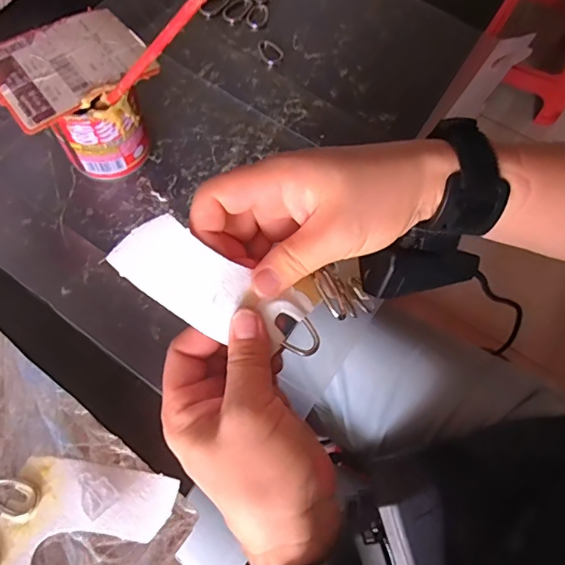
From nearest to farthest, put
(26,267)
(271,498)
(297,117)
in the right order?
(271,498) < (26,267) < (297,117)

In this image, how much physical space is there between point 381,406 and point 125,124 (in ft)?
1.133

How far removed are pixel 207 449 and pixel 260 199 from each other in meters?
0.117

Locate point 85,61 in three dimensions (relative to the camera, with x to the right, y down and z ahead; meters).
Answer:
(-0.133, -0.150, 0.320)

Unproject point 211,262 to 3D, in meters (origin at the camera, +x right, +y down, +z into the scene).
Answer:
(-0.034, -0.010, 0.227)

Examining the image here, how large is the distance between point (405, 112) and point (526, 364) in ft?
3.017

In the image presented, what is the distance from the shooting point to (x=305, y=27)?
441 mm

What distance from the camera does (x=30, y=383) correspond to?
30.7cm

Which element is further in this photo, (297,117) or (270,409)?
(297,117)

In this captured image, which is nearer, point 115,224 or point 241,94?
point 115,224

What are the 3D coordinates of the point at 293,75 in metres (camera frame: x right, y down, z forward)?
(0.010, -0.183, 0.416)

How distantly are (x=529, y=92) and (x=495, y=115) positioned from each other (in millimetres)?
102

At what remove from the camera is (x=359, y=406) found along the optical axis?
1.572 feet

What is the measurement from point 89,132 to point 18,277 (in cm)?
11.0

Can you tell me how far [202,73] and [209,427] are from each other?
32.1 cm

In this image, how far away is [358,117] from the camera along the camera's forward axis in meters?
0.403

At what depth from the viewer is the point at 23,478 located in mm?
285

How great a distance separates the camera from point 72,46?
0.324 m

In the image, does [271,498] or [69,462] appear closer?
[271,498]

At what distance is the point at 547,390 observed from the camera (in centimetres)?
45.9

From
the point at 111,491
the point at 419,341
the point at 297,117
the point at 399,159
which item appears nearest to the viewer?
the point at 399,159

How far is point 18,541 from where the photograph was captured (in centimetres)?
27.3

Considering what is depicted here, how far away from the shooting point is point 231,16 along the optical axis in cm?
43.9
